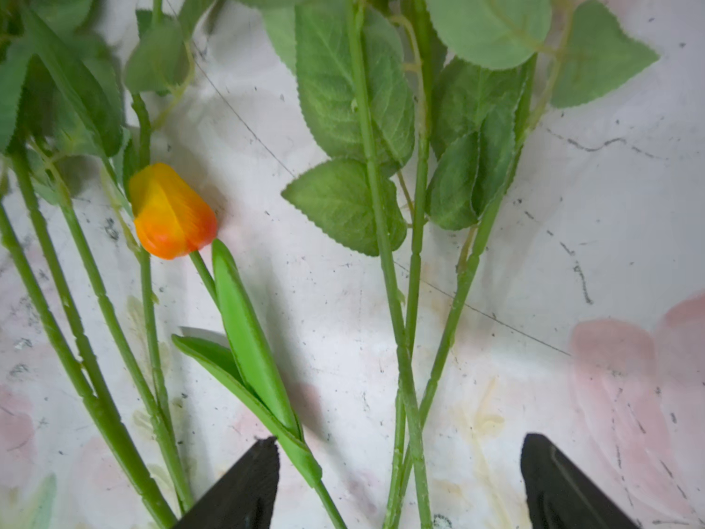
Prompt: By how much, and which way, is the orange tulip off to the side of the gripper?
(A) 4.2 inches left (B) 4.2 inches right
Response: A

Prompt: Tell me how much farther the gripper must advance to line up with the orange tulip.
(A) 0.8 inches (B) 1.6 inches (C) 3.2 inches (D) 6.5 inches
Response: C

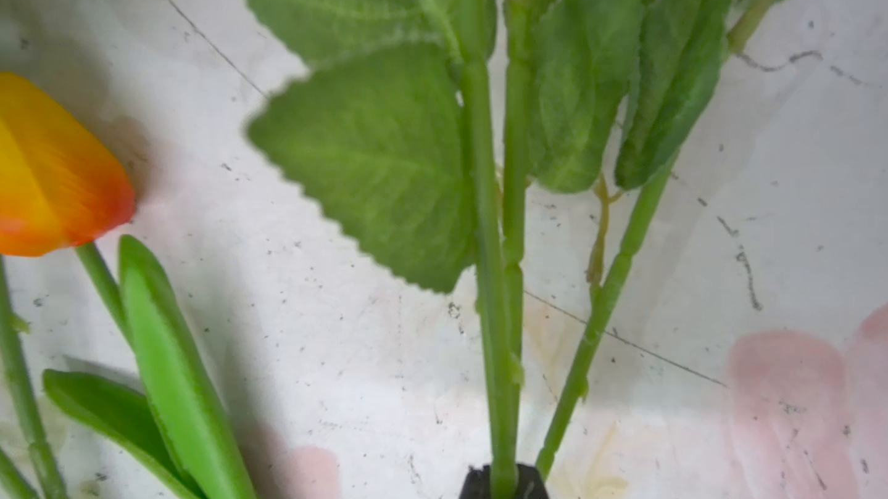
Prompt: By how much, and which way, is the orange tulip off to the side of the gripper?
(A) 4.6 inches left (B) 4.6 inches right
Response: A

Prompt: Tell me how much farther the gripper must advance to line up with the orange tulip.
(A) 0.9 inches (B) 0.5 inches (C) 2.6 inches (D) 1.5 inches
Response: D

